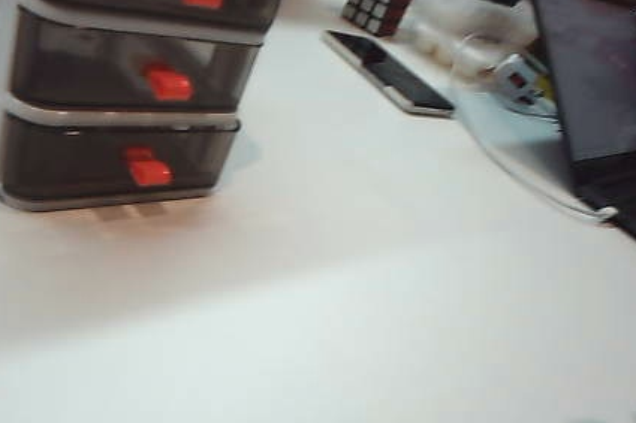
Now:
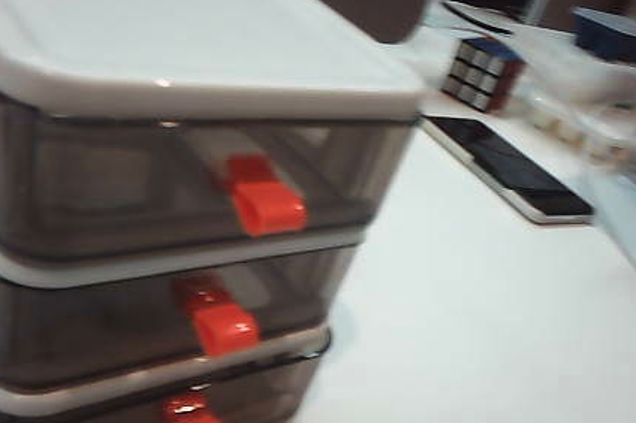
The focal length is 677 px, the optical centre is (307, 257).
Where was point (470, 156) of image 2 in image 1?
[360, 61]
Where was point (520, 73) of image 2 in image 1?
[406, 4]
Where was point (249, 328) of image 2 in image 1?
[185, 84]
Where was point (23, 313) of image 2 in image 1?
[41, 48]
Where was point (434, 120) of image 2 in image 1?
[333, 33]
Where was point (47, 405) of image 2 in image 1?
[53, 119]
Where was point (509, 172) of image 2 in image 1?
[390, 75]
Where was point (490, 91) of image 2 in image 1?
[380, 17]
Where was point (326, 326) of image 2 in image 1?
[236, 118]
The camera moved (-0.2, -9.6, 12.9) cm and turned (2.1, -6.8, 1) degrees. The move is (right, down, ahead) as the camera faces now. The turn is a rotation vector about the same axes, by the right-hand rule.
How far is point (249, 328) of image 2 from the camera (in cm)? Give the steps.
Match in image 1: (185, 84)
Lens distortion: small
Without the rotation = (185, 84) rotated by (-2.1, 6.8, -1) degrees = (265, 114)
Disparity in y = 114 - 328 = -214 px
Pixels from centre = 114 - 257 = -143 px
Depth = (focal length * move down - pixels from centre * move ahead) / disparity = (677 * (-9.6) - (-143) * 12.9) / (-214) = (-6499.2 - (-1844.7)) / (-214) = -4654.5 / (-214) = 21.8 cm
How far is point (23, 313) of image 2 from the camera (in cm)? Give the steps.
Match in image 1: (41, 48)
Lens distortion: small
Without the rotation = (41, 48) rotated by (-2.1, 6.8, -1) degrees = (129, 86)
Disparity in y = 86 - 313 = -227 px
Pixels from centre = 86 - 257 = -171 px
Depth = (focal length * move down - pixels from centre * move ahead) / disparity = (677 * (-9.6) - (-171) * 12.9) / (-227) = (-6499.2 - (-2205.9)) / (-227) = -4293.3 / (-227) = 18.9 cm
